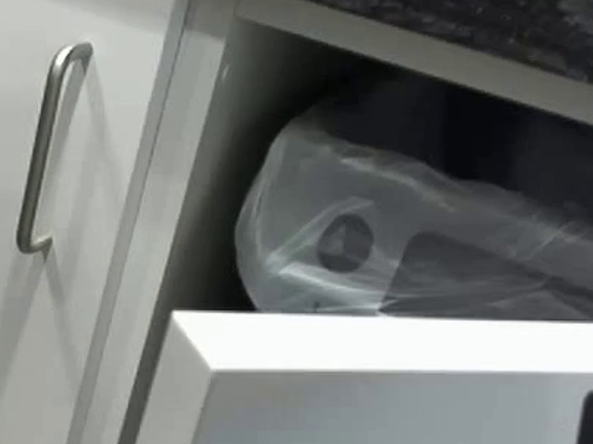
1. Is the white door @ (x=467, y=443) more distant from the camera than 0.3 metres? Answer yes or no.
No
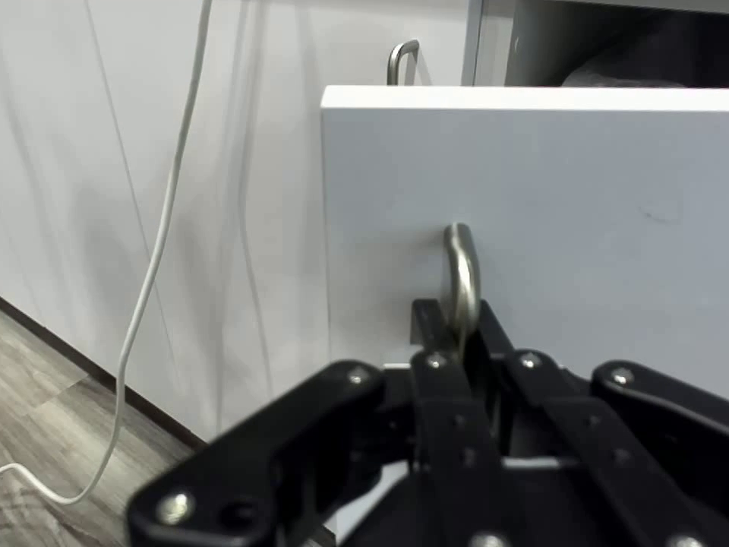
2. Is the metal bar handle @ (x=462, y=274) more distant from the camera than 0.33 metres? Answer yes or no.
No
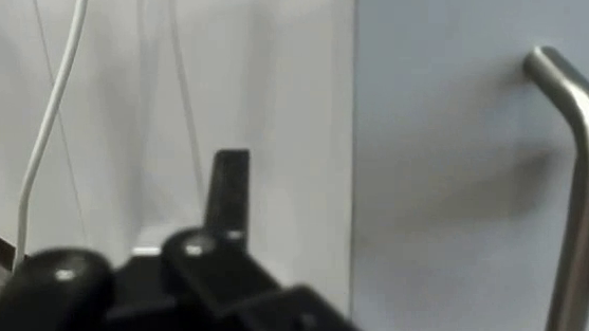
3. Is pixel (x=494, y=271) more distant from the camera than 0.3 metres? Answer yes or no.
No
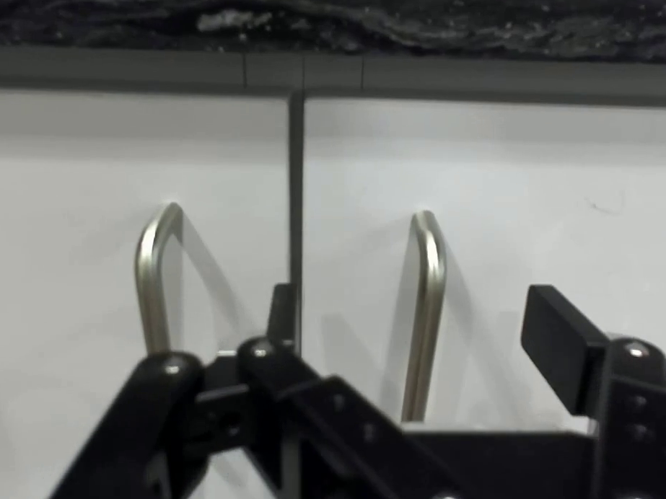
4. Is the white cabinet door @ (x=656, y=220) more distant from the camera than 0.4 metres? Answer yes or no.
No
